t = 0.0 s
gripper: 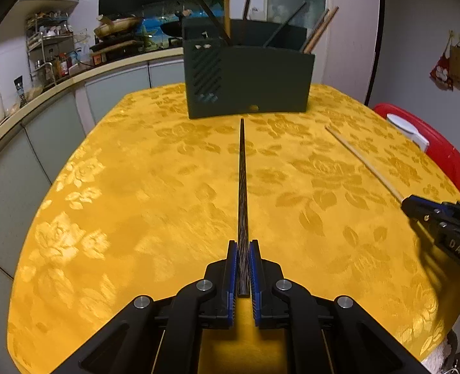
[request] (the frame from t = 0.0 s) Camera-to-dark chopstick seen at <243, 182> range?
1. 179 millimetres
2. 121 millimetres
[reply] 1
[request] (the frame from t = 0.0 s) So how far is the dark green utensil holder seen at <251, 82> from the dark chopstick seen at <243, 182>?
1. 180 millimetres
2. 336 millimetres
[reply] 1
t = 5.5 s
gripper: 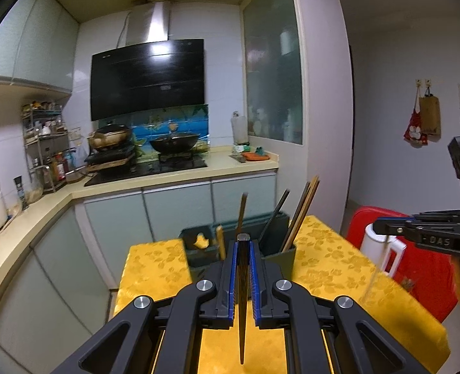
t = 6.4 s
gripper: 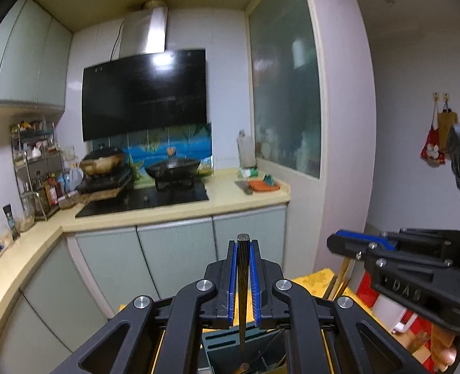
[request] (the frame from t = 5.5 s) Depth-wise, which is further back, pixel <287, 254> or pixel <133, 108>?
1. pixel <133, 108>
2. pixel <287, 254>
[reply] 1
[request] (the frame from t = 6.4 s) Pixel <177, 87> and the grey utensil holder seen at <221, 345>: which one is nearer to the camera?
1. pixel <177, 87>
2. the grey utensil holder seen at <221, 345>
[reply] 2
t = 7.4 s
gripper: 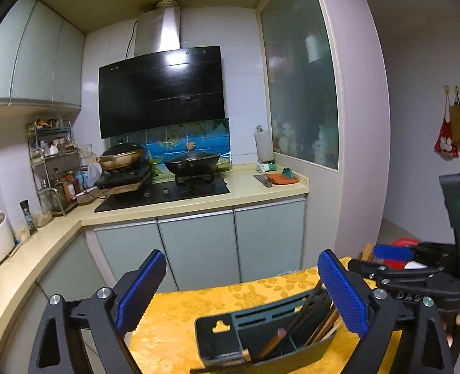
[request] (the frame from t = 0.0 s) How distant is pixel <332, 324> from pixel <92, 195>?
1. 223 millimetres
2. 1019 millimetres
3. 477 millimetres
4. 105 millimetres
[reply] 1
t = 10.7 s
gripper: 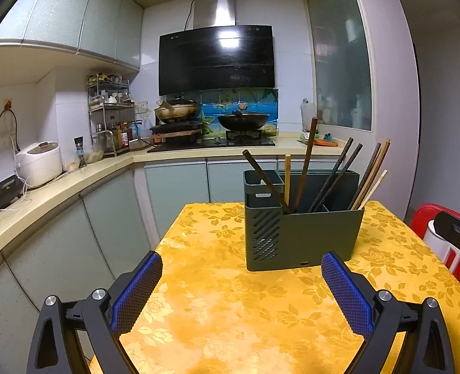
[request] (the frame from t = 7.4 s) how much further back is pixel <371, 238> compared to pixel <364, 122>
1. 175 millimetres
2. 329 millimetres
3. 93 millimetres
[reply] 1
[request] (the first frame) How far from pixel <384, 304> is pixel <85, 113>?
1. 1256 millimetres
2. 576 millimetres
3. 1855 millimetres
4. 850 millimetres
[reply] 1
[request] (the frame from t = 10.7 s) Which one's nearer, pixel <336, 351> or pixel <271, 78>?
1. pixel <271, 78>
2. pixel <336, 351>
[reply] 2
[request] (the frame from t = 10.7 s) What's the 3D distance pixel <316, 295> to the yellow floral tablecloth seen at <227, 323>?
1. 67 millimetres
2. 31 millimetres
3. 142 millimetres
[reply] 3
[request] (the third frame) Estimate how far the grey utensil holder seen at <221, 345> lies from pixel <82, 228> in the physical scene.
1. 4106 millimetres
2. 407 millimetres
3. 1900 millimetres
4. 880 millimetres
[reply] 4
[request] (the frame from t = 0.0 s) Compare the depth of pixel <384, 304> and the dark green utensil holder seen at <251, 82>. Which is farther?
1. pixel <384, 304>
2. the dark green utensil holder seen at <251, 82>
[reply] 2
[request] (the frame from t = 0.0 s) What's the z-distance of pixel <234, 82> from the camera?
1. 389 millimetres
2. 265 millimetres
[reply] 2
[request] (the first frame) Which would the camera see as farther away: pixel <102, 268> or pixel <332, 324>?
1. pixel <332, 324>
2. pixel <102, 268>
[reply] 2
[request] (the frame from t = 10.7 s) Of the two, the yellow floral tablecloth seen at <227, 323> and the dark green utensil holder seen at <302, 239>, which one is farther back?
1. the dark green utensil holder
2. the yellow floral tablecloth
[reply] 1
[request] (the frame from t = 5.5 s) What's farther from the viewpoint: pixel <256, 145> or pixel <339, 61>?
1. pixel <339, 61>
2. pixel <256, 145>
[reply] 2
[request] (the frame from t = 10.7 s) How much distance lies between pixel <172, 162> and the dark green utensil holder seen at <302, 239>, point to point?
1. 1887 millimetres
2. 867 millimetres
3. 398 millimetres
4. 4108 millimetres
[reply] 2
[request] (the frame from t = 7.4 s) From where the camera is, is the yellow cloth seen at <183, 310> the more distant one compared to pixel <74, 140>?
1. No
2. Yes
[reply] 1
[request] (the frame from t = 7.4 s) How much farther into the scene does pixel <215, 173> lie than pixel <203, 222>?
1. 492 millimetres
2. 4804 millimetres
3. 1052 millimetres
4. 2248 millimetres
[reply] 1
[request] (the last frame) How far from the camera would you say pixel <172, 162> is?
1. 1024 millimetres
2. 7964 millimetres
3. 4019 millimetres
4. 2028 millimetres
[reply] 1
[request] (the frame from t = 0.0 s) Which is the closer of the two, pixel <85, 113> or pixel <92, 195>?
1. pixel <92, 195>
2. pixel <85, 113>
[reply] 1
